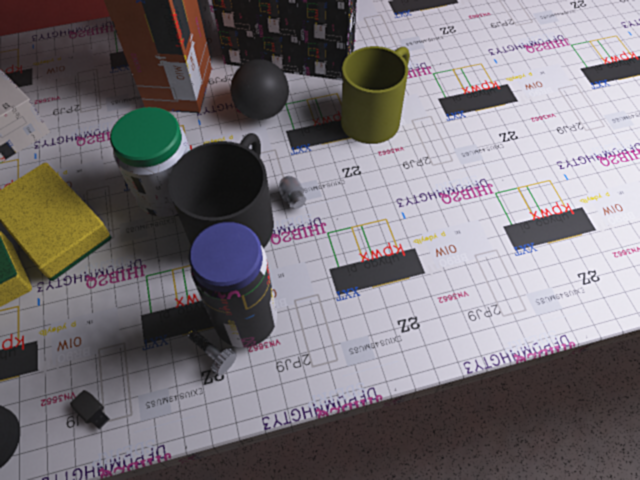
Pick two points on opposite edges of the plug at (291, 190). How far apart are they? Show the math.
Real span ~ 3.6 cm
Opposite edges: (283, 177), (300, 206)
Apparent span = sqrt((300 - 283)**2 + (206 - 177)**2) = 34 px
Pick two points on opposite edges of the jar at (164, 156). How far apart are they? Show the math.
Real span ~ 6.9 cm
Opposite edges: (124, 177), (188, 145)
Apparent span = sqrt((188 - 124)**2 + (177 - 145)**2) = 72 px
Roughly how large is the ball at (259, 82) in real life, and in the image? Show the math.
Real span ~ 6.5 cm
Opposite edges: (259, 59), (259, 119)
Apparent span = 119 - 59 = 60 px
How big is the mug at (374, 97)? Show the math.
Real span ~ 10.4 cm
Opposite edges: (373, 143), (376, 46)
Apparent span = sqrt((376 - 373)**2 + (143 - 46)**2) = 97 px
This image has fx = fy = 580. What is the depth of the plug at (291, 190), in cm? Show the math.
Distance = focal length * real span / apparent span = 580 * 3.6 / 34 = 61.4 cm
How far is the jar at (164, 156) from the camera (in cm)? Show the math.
Distance = focal length * real span / apparent span = 580 * 6.9 / 72 = 55.6 cm
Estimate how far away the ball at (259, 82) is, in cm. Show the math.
Distance = focal length * real span / apparent span = 580 * 6.5 / 60 = 62.8 cm
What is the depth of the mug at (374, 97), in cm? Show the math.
Distance = focal length * real span / apparent span = 580 * 10.4 / 97 = 62.2 cm
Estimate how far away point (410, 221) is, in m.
0.603
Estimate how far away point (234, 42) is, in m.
0.690
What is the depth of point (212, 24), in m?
0.754
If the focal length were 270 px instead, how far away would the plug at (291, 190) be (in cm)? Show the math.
Distance = focal length * real span / apparent span = 270 * 3.6 / 34 = 28.6 cm
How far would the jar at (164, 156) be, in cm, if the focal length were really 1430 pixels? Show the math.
Distance = focal length * real span / apparent span = 1430 * 6.9 / 72 = 137.0 cm
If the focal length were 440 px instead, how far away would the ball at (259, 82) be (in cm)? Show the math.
Distance = focal length * real span / apparent span = 440 * 6.5 / 60 = 47.7 cm
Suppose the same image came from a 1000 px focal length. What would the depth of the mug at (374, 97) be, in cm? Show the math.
Distance = focal length * real span / apparent span = 1000 * 10.4 / 97 = 107.2 cm
